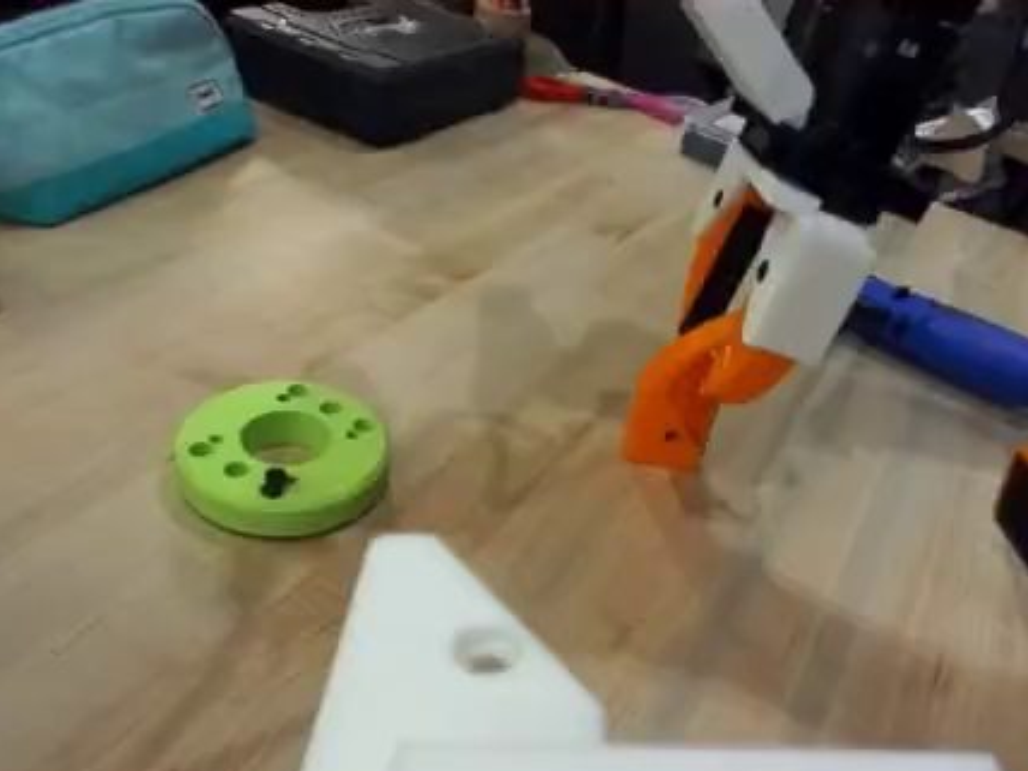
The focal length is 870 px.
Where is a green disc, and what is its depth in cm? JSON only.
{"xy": [279, 443], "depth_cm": 40.3}
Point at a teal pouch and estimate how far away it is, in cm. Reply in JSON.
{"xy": [82, 99], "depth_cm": 52.0}
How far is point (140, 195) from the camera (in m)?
0.566
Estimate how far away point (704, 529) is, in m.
0.427
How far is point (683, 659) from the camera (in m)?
0.360
